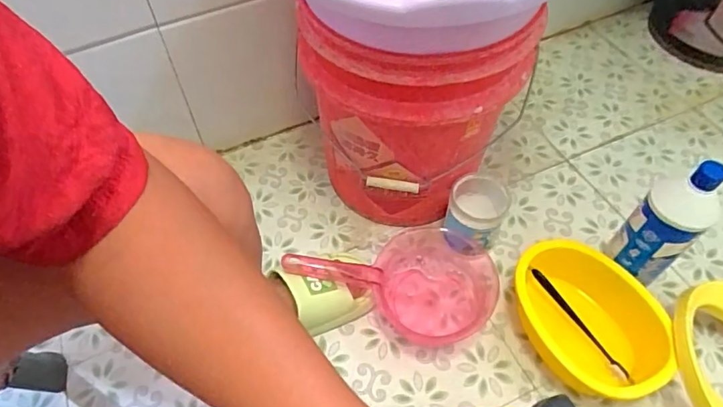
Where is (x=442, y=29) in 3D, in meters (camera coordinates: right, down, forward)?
(0.075, -0.164, 0.462)

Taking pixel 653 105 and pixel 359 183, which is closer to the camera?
pixel 359 183

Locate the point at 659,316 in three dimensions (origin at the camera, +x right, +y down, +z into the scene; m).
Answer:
(0.392, 0.148, 0.691)

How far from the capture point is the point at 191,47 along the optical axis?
29.60 inches

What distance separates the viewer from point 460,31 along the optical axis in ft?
1.545

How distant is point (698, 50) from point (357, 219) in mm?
791

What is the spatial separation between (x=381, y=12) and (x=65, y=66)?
0.989ft

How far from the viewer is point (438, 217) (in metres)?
0.822

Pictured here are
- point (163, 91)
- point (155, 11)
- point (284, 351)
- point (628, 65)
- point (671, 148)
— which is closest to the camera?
point (284, 351)

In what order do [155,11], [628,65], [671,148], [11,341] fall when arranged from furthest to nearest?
[628,65] > [671,148] > [155,11] > [11,341]

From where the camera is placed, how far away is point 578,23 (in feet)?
3.817

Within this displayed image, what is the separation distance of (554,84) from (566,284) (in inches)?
18.89

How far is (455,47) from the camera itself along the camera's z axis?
0.508m

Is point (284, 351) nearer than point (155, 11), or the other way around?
point (284, 351)

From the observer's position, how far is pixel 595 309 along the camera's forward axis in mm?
725

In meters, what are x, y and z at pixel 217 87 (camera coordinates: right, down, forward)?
(-0.248, -0.200, 0.822)

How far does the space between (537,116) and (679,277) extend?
37.0 cm

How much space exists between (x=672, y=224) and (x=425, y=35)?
1.277 ft

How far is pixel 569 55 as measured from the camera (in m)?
1.083

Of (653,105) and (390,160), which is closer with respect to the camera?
(390,160)

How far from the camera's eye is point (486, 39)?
50.7cm

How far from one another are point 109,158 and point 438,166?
0.517 meters

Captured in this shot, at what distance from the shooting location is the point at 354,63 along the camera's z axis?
0.561 m
